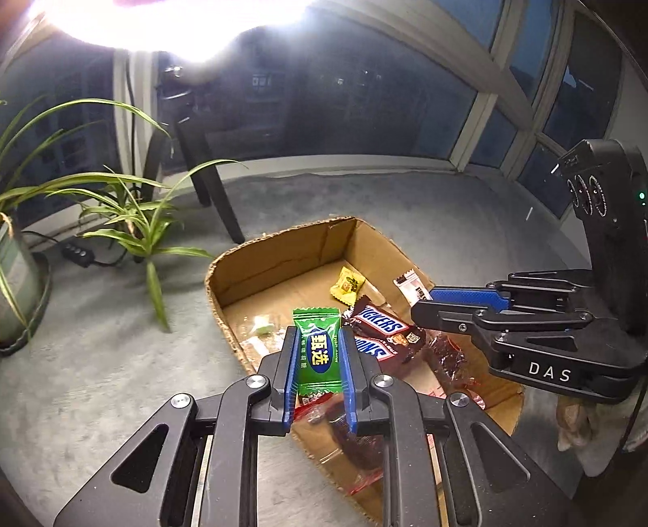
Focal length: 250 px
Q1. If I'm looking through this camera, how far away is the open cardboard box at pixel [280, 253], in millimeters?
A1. 228 mm

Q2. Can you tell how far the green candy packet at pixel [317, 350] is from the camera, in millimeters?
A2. 118 mm

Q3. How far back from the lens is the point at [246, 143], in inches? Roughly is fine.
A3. 14 in

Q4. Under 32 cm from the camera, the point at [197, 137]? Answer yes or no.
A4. yes

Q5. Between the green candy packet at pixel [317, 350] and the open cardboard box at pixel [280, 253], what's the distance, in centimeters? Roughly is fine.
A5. 13 cm

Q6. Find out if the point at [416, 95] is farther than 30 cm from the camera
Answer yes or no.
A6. yes

